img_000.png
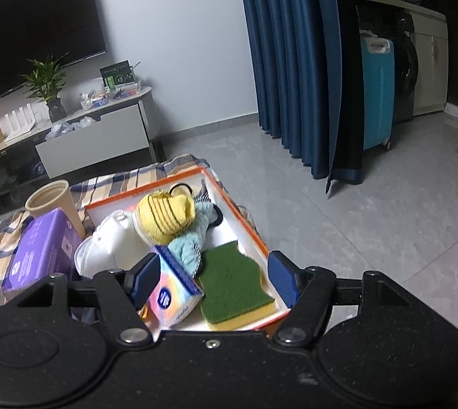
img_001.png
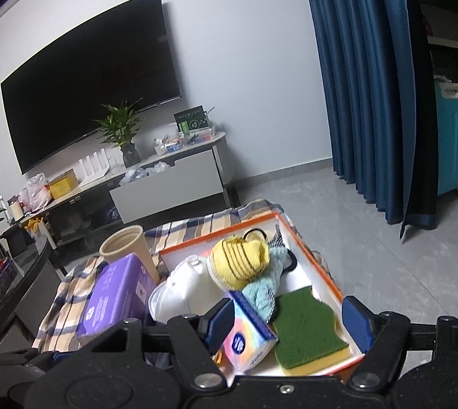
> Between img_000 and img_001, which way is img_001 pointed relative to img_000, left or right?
left
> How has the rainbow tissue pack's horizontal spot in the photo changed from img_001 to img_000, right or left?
left
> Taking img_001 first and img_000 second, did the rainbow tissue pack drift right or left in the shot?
left
